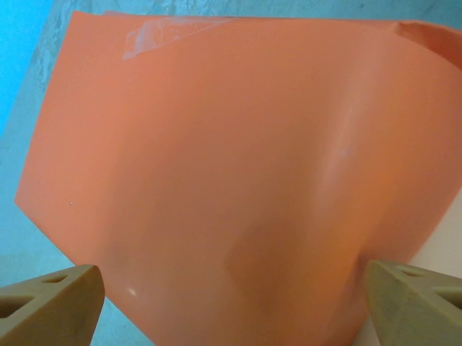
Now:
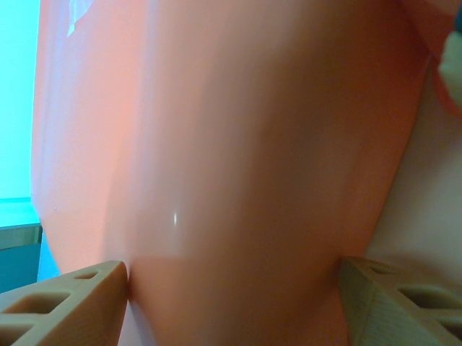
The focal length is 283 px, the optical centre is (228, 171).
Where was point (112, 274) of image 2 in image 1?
on the gripper
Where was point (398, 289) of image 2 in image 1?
on the gripper
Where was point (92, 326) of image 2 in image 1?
on the gripper
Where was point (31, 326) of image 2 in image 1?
on the gripper
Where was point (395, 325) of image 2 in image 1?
on the gripper
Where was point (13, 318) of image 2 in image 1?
on the gripper
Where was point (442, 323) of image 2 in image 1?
on the gripper
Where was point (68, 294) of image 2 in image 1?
on the gripper
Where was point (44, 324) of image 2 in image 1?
on the gripper
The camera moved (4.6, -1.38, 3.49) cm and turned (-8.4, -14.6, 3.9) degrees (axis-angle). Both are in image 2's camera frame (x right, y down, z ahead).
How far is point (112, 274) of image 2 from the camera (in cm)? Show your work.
Same point in image 1: it moves with the camera, so can't triangulate
Depth: about 8.4 cm
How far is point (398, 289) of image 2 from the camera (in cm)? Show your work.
Same point in image 1: it moves with the camera, so can't triangulate
Depth: about 7.0 cm
